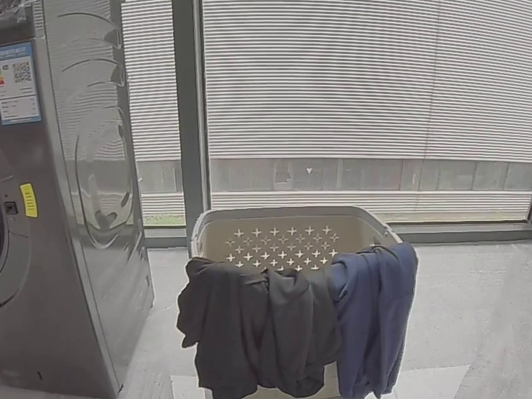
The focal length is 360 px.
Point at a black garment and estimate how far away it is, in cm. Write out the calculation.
Pixel: (266, 330)
Opposite edges: (177, 326), (338, 342)
Size in the image = sqrt((338 - 177)^2 + (342 - 326)^2) = 162 px
True size ≈ 26.8 cm
Depth = focal length * true size / size in the image = 360 * 26.8 / 162 = 59.6 cm
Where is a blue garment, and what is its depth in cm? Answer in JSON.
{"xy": [373, 281], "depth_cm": 55.0}
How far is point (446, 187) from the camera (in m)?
1.32
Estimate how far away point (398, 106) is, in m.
1.19
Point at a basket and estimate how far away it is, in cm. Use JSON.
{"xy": [308, 236], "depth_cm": 81.2}
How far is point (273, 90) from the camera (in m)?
1.19
